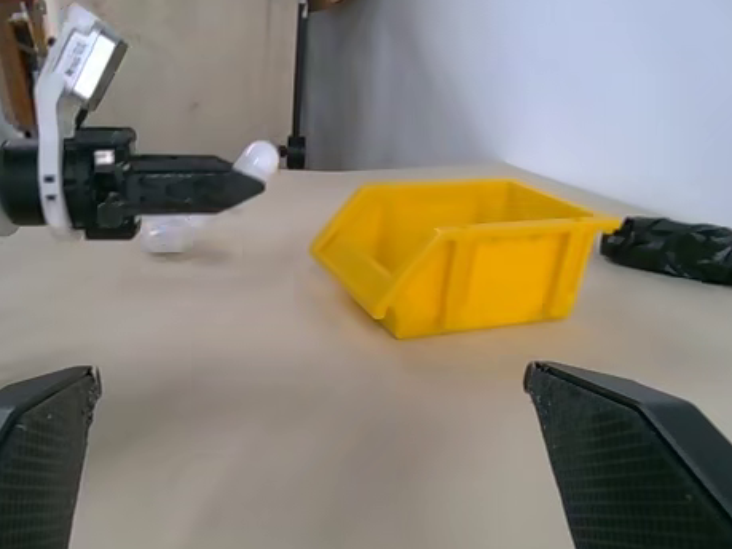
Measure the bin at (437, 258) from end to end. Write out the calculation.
Actual size ~ 19.6 cm
Edges: (318, 264), (591, 251)
Apparent size = sqrt((591 - 318)**2 + (264 - 251)**2) = 273 px
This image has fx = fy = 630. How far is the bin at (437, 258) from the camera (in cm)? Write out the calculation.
Distance = focal length * actual size / apparent size = 630 * 19.6 / 273 = 45.2 cm
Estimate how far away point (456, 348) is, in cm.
42.5
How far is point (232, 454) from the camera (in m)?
0.31
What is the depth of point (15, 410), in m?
0.07
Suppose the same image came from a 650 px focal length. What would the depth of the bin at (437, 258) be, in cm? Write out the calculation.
Distance = focal length * actual size / apparent size = 650 * 19.6 / 273 = 46.7 cm
